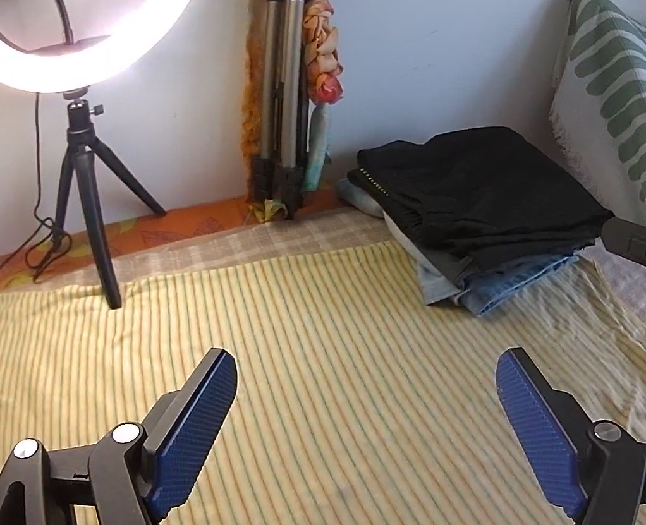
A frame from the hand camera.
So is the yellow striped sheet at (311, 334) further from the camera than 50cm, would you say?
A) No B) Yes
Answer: A
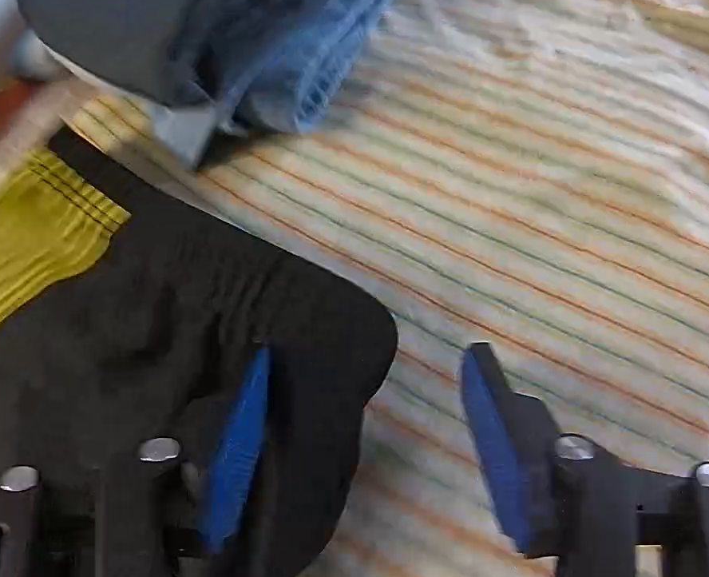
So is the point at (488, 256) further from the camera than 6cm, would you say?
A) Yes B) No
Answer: A
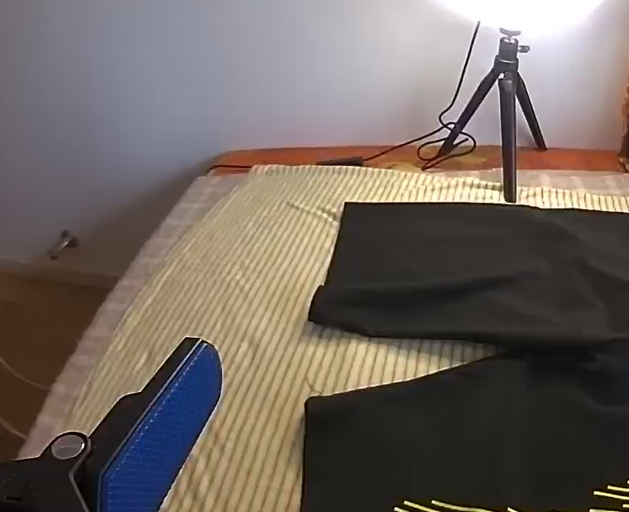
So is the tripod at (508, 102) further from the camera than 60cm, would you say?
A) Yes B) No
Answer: B
